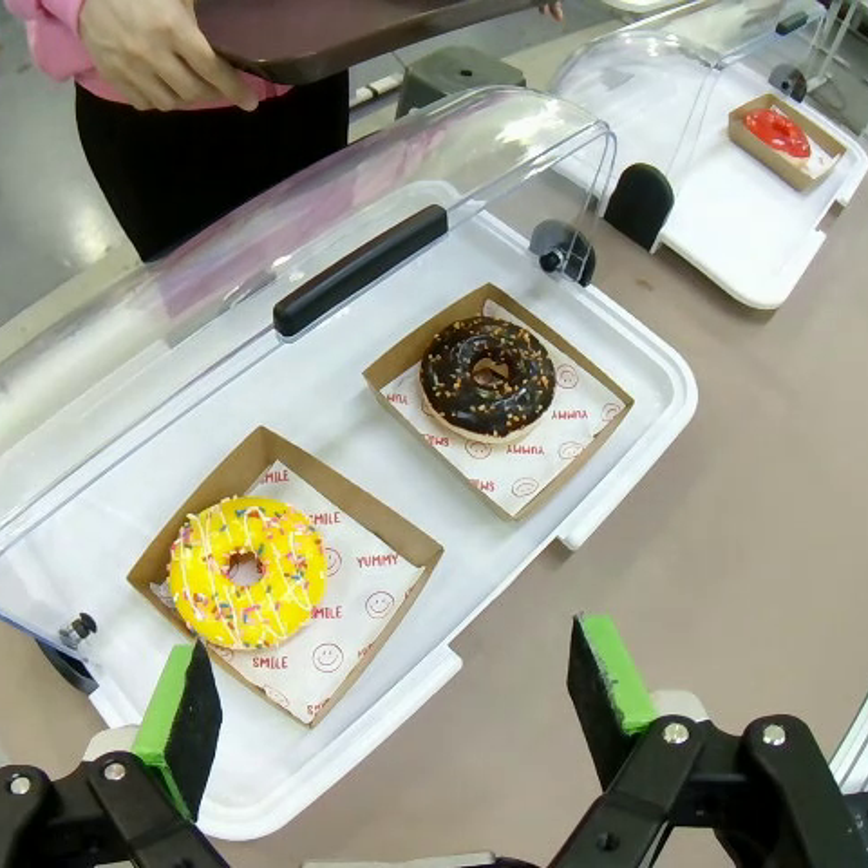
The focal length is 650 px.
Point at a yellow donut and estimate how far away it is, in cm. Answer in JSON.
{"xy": [226, 613], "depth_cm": 35.3}
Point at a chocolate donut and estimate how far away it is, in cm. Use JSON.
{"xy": [485, 371], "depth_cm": 43.7}
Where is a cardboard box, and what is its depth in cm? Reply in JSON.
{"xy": [263, 447], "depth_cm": 41.2}
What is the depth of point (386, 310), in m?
0.49
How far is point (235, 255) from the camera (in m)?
0.29
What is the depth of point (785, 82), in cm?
65.2
